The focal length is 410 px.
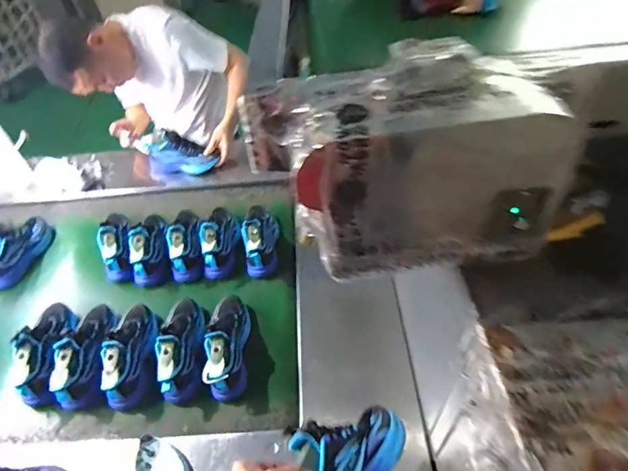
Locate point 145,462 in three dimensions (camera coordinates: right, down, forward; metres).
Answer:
(-0.319, 0.428, 0.767)

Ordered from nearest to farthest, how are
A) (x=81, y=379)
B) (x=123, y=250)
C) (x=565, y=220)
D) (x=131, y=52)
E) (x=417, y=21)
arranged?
(x=565, y=220) → (x=417, y=21) → (x=81, y=379) → (x=123, y=250) → (x=131, y=52)

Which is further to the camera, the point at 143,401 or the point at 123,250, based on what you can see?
the point at 123,250

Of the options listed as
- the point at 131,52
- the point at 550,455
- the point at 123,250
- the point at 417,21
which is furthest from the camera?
the point at 131,52

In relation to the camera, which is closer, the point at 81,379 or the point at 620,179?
the point at 620,179

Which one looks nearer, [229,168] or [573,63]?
[573,63]

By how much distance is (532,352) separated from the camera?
1.525ft

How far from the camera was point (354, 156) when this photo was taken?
0.392 meters

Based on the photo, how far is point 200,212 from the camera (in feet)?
4.793

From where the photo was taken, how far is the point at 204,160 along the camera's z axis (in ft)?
4.547

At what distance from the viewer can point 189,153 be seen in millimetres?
1393

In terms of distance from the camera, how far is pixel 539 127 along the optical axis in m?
0.382

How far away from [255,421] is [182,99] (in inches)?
44.05

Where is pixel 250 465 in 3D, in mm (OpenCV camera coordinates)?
(-76, 279, 493)

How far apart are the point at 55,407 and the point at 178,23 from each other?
1102mm

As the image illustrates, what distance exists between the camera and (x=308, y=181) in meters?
0.413

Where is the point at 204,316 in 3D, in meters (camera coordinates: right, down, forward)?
(-0.272, 0.201, 1.020)

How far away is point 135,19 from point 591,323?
4.682 feet

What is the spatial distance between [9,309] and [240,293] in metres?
0.645

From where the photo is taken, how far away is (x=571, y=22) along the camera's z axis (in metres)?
0.845

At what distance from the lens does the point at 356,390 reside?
977 millimetres

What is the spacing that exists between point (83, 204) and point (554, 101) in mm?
1375

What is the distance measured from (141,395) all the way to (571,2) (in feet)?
3.946
